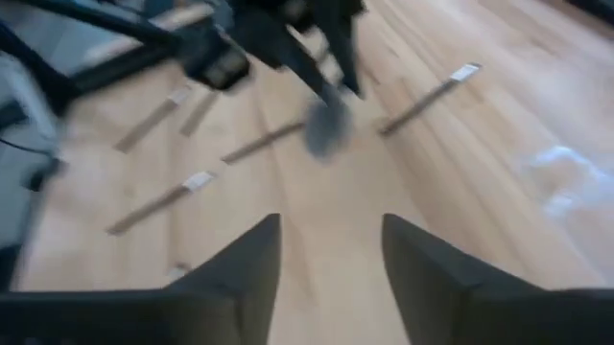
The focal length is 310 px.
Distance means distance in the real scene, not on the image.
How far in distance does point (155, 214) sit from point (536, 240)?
37.0 centimetres

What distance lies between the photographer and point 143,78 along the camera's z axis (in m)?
0.530

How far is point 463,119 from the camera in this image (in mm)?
317

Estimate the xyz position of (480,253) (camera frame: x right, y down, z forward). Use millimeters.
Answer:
(139, 62, 246)

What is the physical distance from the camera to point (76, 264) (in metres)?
0.348

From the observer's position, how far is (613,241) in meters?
0.226

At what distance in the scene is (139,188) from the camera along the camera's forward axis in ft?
1.272

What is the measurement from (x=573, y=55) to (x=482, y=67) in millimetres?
86

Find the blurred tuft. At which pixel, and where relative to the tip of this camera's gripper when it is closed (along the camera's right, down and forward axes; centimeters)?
(326, 129), offset (1.5, -7.0, 24.8)

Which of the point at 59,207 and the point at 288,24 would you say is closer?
the point at 288,24

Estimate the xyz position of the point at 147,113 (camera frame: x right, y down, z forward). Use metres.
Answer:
(-0.238, -0.093, 0.471)

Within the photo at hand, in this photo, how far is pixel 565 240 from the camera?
235 mm

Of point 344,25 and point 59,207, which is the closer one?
point 344,25

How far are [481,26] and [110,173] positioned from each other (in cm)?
51.4

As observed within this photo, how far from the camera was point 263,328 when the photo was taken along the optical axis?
0.080 metres

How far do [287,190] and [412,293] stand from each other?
9.81 inches

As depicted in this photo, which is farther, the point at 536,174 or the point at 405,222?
the point at 536,174

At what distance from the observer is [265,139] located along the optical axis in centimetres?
37.6
